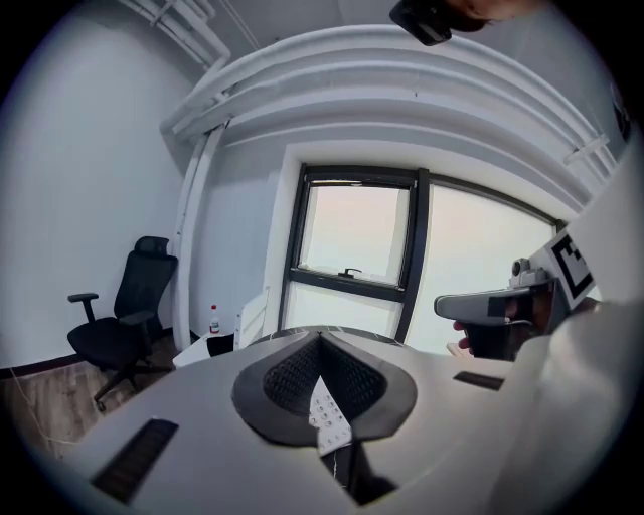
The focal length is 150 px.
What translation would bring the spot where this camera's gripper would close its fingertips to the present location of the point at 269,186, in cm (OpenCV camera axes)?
(-34.8, -52.7, 81.9)

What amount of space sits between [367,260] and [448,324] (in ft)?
2.710

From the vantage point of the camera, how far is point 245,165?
102.2 cm

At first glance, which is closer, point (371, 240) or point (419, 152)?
point (419, 152)

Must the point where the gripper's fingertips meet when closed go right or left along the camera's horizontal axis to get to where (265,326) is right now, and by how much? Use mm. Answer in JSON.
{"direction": "left", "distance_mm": 392}

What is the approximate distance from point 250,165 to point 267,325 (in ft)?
3.977

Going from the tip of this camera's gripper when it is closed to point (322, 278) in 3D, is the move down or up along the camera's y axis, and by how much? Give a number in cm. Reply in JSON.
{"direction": "down", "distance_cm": 10.3}

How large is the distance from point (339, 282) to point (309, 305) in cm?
34.2

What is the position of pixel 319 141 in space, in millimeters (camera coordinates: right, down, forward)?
(-6, -750, 838)

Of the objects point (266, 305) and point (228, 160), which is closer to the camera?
point (266, 305)

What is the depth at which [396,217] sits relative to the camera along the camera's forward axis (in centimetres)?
103.7

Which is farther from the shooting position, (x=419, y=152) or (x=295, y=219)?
(x=295, y=219)

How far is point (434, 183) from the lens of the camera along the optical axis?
3.005 ft

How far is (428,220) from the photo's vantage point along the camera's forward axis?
0.880 meters

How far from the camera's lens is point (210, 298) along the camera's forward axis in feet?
3.691

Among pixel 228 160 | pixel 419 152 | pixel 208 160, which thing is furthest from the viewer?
pixel 228 160

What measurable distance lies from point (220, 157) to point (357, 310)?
182.4 cm

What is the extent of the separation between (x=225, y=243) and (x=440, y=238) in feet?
5.288

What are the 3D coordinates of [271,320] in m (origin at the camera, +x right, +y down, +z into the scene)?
(-0.374, 0.479, 1.078)

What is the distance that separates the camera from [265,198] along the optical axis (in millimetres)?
935

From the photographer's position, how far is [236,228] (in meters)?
1.022

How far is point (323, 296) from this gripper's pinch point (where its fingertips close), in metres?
1.117

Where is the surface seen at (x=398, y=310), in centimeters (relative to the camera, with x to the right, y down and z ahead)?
(57.7, 38.9, 101.2)

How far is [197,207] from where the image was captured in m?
0.959

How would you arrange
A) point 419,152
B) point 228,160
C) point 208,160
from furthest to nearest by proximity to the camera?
1. point 228,160
2. point 208,160
3. point 419,152

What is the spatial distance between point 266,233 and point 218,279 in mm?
592

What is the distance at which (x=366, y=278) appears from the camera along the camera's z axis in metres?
1.110
